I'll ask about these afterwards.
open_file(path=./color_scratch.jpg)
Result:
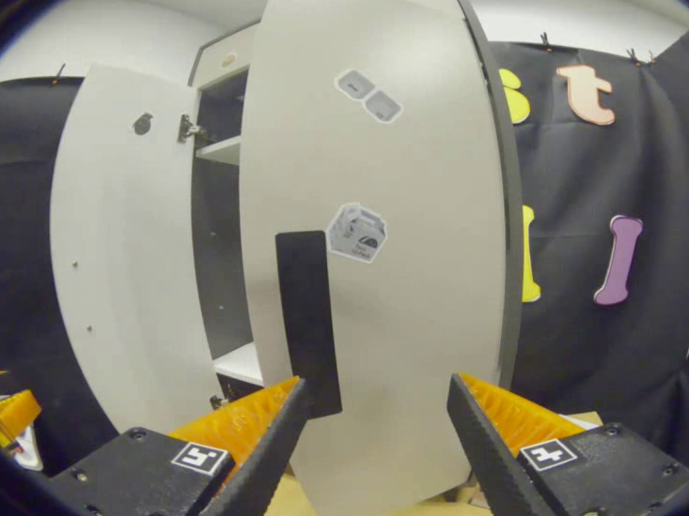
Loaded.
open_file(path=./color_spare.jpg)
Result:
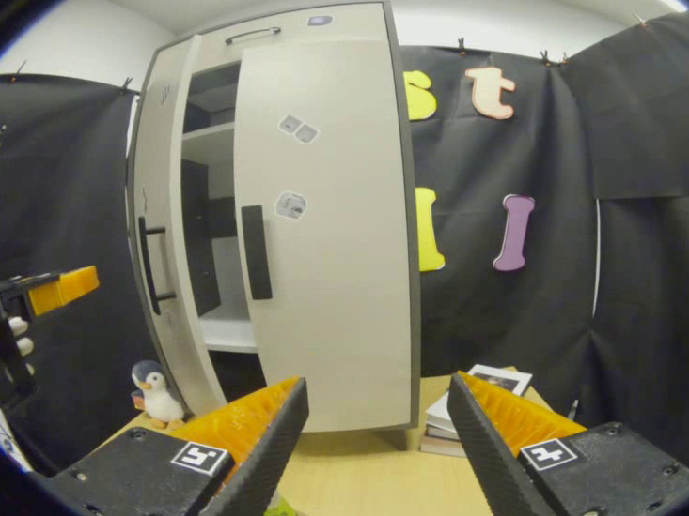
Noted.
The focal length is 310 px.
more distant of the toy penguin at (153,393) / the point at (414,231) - The toy penguin at (153,393).
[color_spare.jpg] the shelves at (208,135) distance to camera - 0.490 metres.
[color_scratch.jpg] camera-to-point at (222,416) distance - 0.099 metres.
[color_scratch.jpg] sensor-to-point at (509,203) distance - 0.271 metres.
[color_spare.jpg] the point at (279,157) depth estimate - 0.388 metres.
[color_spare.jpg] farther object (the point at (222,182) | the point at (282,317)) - The point at (222,182).
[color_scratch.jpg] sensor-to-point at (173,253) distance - 0.430 metres.
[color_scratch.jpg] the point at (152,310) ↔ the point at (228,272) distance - 0.191 metres.
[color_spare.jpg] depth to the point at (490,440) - 0.074 metres.
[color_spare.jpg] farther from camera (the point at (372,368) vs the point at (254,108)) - The point at (372,368).
